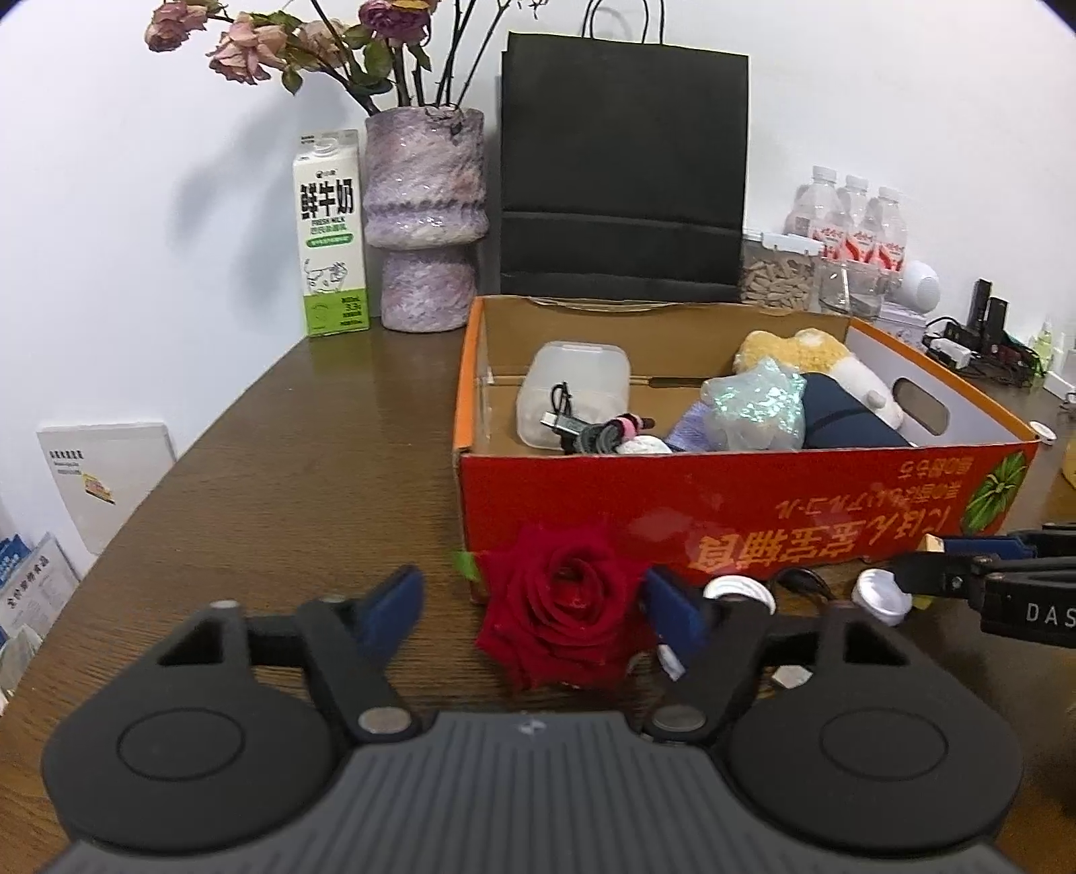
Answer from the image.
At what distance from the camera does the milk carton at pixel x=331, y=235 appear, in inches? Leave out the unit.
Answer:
18.8
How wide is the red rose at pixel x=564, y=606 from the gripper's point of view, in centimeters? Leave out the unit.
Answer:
4.4
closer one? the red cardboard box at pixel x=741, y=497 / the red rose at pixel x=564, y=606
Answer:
red rose
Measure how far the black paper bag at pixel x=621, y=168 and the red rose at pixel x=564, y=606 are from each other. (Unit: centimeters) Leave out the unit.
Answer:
45.7
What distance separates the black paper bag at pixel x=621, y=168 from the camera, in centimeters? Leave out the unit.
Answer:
44.5
